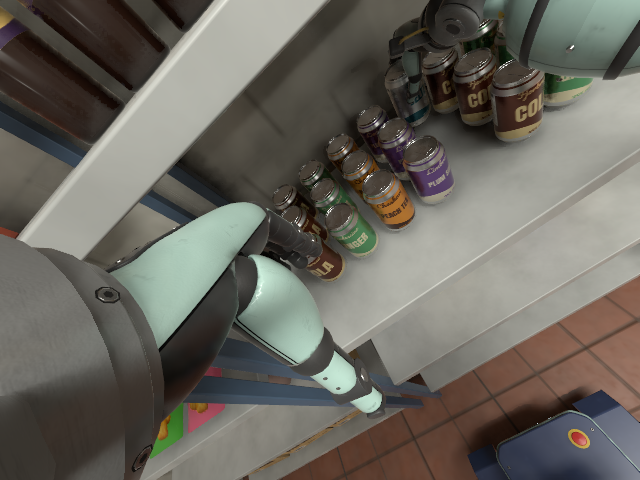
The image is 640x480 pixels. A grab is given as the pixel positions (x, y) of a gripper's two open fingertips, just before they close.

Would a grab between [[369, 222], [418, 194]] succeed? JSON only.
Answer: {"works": false, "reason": "slips"}

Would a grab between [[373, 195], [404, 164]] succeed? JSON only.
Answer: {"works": false, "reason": "finger_hits_object"}

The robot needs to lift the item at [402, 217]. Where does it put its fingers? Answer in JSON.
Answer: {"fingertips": [[363, 208], [406, 179]]}

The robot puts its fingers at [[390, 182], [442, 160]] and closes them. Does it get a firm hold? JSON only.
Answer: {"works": false, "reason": "blocked"}

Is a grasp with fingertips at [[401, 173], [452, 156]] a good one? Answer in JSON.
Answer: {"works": true}

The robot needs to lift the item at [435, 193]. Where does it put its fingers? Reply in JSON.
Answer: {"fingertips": [[400, 174], [452, 150]]}

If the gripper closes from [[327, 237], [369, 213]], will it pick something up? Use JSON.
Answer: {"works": true}

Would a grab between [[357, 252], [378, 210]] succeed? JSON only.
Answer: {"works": false, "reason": "misses"}

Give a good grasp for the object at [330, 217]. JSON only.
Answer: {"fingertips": [[330, 242], [364, 208]]}

